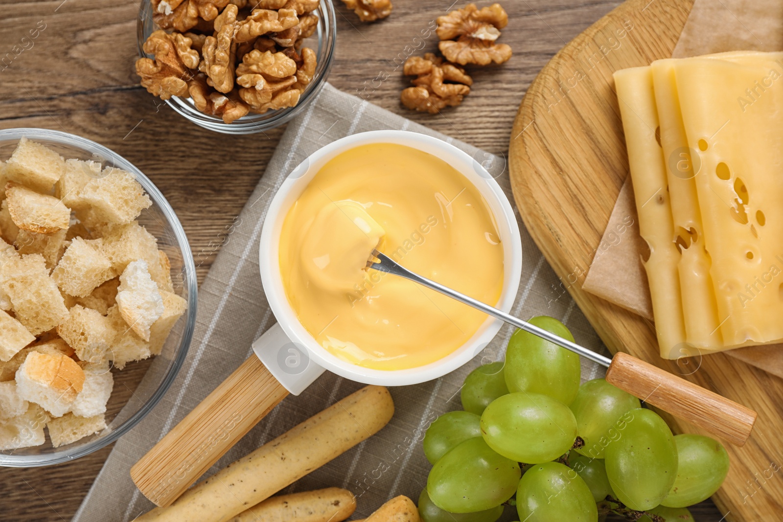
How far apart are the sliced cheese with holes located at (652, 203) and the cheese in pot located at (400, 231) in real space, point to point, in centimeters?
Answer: 10.8 centimeters
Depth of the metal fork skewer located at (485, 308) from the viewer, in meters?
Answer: 0.263 meters
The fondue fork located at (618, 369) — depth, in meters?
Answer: 0.253 meters
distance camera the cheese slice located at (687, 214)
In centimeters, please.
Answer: 30.0 centimeters
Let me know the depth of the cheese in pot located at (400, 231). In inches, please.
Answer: 10.8 inches
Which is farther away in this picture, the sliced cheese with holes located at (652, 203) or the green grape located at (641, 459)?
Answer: the sliced cheese with holes
